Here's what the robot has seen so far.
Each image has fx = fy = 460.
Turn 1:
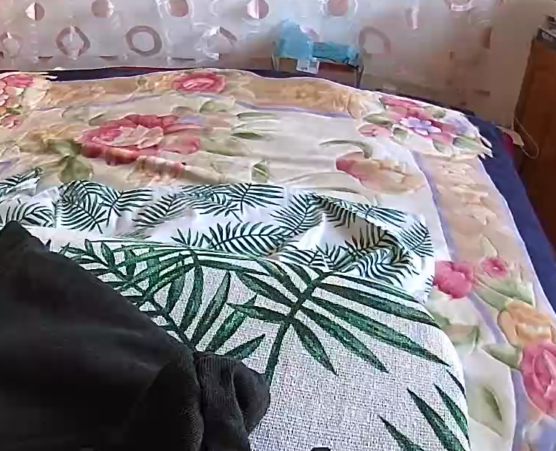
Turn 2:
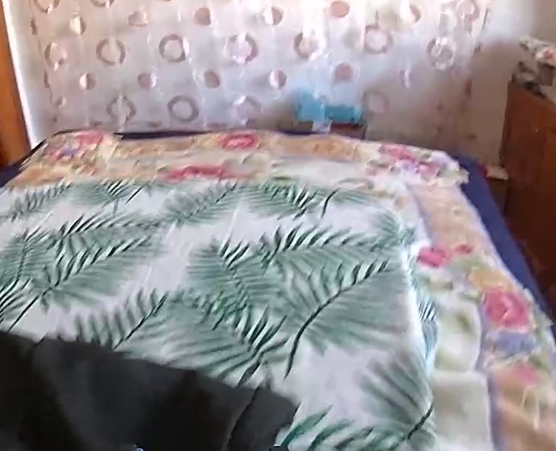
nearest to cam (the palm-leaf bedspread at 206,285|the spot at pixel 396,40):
The palm-leaf bedspread at 206,285.
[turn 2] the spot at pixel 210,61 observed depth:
206.3 centimeters.
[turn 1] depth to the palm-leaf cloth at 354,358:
14.2 centimeters.
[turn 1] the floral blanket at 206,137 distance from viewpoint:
89.2 centimeters.
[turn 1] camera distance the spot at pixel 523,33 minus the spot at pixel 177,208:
89.3 centimeters.
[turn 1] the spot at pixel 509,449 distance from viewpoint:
35.6 centimeters.
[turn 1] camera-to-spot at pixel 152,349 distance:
12.3 centimeters.
